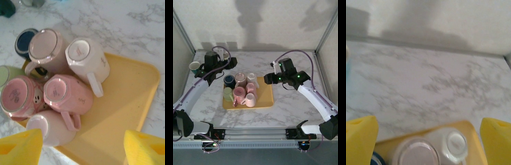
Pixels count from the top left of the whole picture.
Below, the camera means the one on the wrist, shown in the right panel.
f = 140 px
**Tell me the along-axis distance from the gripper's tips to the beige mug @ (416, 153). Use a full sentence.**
The beige mug @ (416, 153) lies ahead of the gripper tips, along the gripper axis, by 67 millimetres.

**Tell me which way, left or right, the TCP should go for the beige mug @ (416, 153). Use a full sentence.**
Relative to the gripper, the beige mug @ (416, 153) is on the left.

